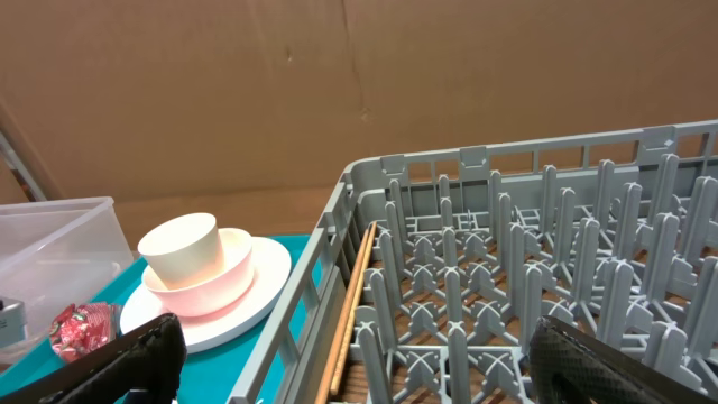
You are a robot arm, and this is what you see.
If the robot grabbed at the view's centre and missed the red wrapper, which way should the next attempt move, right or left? Left
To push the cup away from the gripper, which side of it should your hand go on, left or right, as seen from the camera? Right
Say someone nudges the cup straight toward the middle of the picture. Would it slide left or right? Right
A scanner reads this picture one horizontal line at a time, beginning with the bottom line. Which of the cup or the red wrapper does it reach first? The red wrapper
